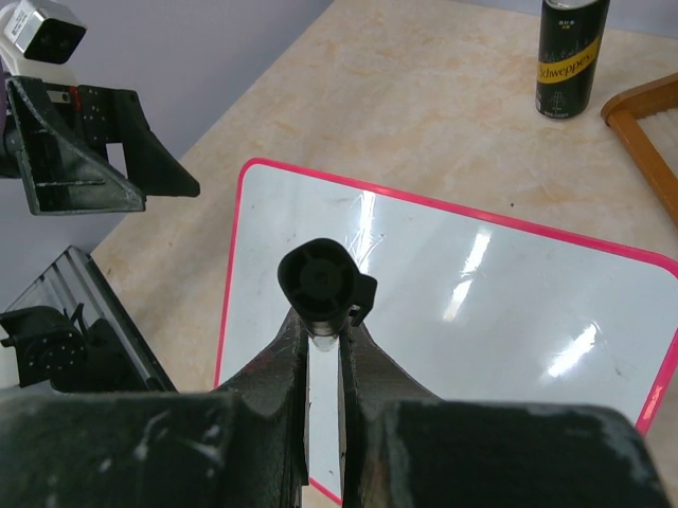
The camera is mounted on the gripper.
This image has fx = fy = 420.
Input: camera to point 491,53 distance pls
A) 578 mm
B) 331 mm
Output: A)
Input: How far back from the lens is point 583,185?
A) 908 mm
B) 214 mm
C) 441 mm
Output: C)
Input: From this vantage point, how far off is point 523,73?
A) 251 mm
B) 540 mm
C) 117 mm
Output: B)
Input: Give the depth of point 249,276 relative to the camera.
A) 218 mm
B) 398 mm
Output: B)
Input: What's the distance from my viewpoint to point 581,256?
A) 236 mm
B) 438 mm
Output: A)
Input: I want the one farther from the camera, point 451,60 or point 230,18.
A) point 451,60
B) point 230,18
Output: B)
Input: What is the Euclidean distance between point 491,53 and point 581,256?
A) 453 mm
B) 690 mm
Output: A)
